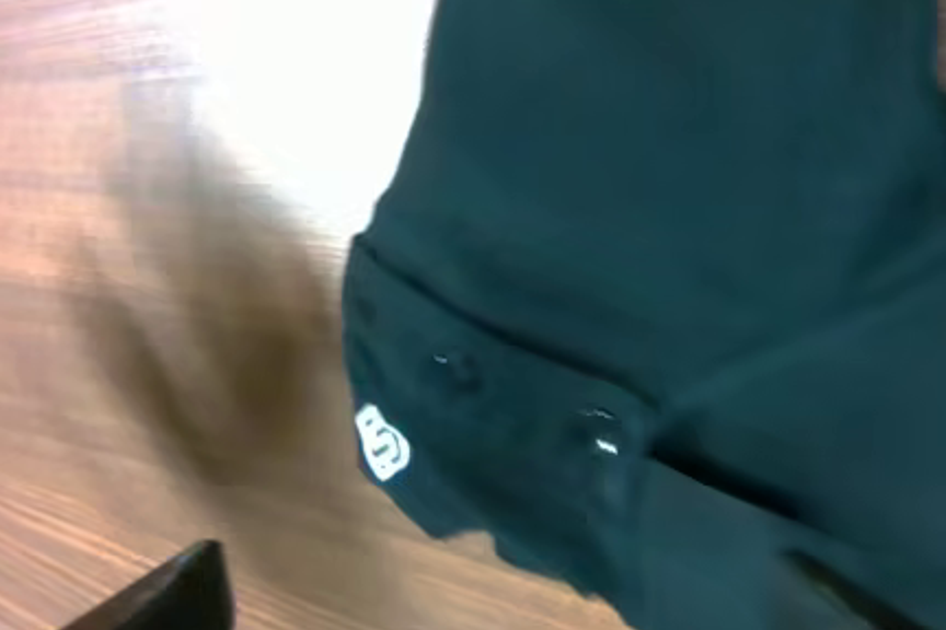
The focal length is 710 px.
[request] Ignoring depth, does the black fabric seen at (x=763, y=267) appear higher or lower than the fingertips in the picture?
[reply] The black fabric seen at (x=763, y=267) is higher in the picture.
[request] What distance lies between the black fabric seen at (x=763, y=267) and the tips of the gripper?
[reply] Estimated at 12.4 cm.
